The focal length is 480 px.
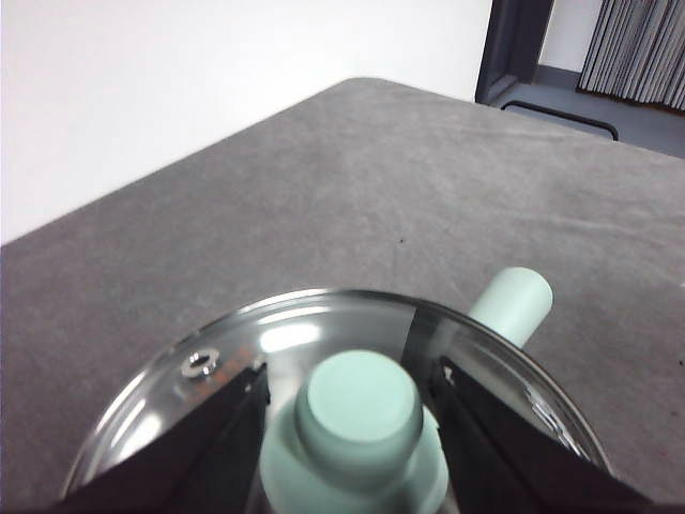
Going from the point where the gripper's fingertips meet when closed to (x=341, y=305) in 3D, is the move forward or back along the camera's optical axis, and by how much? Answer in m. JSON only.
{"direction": "forward", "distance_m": 0.076}

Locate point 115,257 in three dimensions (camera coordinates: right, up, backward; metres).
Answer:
(-0.206, 0.000, -0.428)

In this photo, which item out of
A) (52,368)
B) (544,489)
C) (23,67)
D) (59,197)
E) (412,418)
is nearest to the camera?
(544,489)

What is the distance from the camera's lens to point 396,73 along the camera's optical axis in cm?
90.8

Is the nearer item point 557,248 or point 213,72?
point 557,248

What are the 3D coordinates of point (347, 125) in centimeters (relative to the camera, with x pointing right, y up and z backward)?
(-0.4, 17.7, -65.5)

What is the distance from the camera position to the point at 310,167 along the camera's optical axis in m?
0.566

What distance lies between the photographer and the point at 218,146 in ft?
1.954

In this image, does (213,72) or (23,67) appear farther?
(213,72)

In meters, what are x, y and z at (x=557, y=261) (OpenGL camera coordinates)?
(0.192, -0.004, -0.454)

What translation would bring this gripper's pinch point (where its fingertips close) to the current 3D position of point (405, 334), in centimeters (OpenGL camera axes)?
(2.1, -0.1, -6.8)

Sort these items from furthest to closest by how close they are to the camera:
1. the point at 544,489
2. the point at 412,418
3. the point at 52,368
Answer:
the point at 52,368, the point at 412,418, the point at 544,489

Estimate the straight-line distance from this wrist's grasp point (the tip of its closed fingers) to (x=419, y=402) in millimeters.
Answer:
17

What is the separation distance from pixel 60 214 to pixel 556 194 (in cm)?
51.6

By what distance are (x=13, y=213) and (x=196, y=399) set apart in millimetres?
383

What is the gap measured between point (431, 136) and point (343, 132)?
11.8 centimetres

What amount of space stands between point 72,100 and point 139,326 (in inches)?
8.91

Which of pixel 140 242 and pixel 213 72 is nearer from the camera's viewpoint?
pixel 140 242

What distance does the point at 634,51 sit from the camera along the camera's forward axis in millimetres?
2585

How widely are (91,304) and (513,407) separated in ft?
1.111

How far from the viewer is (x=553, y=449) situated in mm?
78

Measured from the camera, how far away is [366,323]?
0.640 ft

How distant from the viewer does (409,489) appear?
0.117 metres

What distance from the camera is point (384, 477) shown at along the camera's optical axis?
112 millimetres

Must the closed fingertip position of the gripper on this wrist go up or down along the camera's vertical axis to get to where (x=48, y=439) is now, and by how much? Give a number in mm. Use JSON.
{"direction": "down", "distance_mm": 82}

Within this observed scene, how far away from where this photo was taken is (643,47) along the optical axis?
2.547 meters

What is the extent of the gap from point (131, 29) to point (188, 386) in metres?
0.422
